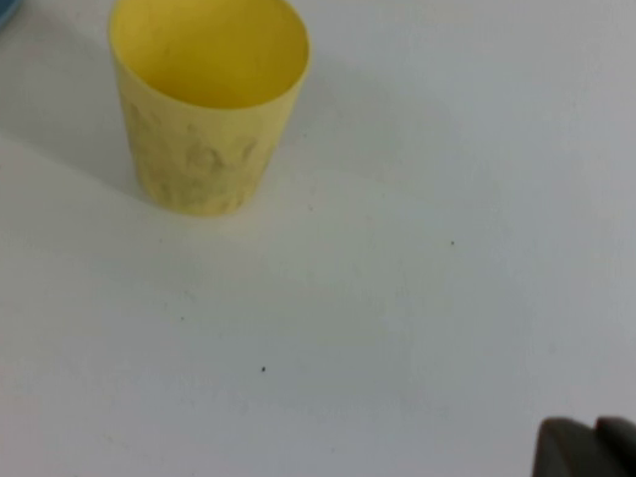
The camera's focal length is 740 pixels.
<question>Say whether the point at (406, 409) is located less than 70 centimeters from the camera that shot this.
A. Yes B. No</question>
<answer>A</answer>
<question>Say whether the bare white table seen at (395, 270) is located less than 90 centimeters from the camera that shot this.
A. No B. Yes</question>
<answer>B</answer>
<question>Say whether the point at (377, 39) is located less than 30 centimeters from the camera that shot this.
A. No B. Yes</question>
<answer>A</answer>
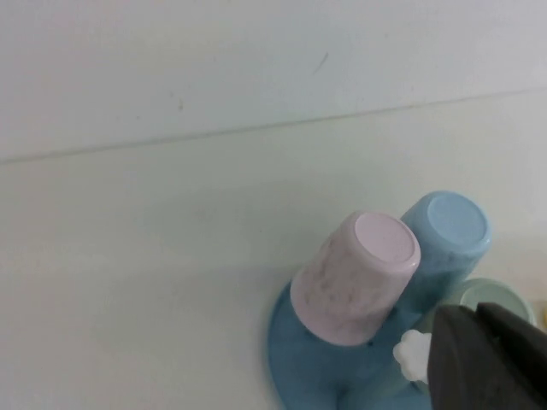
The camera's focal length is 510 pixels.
<question>Say whether the stand seen at (295, 359) is located less than 26 centimeters from the camera that shot this.
A. No B. Yes</question>
<answer>A</answer>
<question>Say whether the point at (380, 34) is located less than 110 centimeters from the camera that shot this.
A. No B. Yes</question>
<answer>B</answer>
<question>Say whether the point at (462, 259) is located less than 65 centimeters from the camera that shot this.
A. Yes B. No</question>
<answer>A</answer>
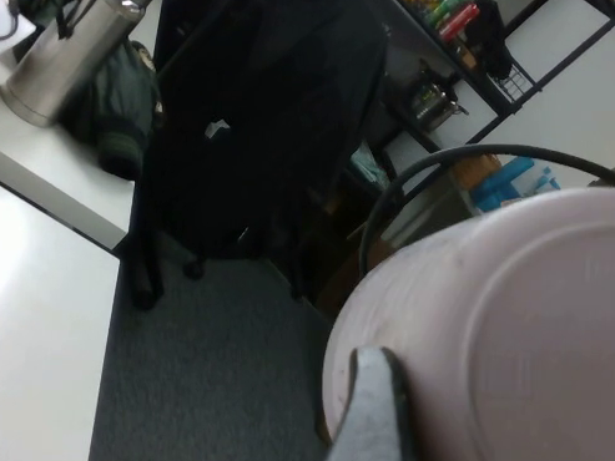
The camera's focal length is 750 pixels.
<question>Say whether the cup seen at (552, 337) is located less than 6 centimeters from the camera that shot this.
A. Yes B. No</question>
<answer>B</answer>
<question>Say whether the point at (30, 252) is located less than 90 centimeters from the camera that shot this.
A. No B. Yes</question>
<answer>B</answer>
<question>Say whether the point at (371, 358) is located less than 5 centimeters from the camera that shot this.
A. Yes B. No</question>
<answer>B</answer>
